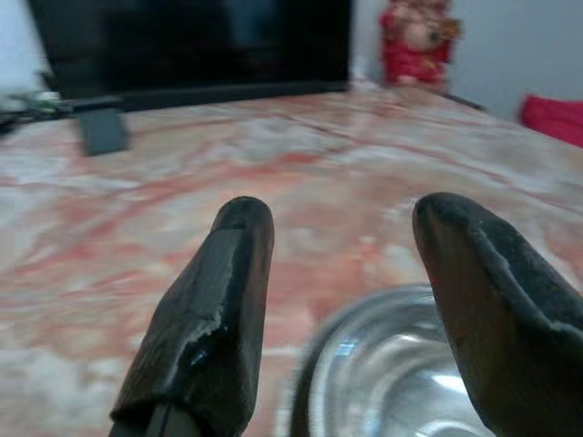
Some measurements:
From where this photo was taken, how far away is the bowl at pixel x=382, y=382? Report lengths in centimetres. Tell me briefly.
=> Roughly 19.8 centimetres from the viewpoint.
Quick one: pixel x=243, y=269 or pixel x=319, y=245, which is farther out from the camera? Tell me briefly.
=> That would be pixel x=319, y=245.
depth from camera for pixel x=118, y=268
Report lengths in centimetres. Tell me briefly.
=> It's roughly 31.8 centimetres from the lens.
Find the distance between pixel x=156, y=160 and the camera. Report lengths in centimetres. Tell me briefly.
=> 52.8 centimetres.
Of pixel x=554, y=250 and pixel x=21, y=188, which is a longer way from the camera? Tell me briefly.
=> Looks like pixel x=21, y=188.
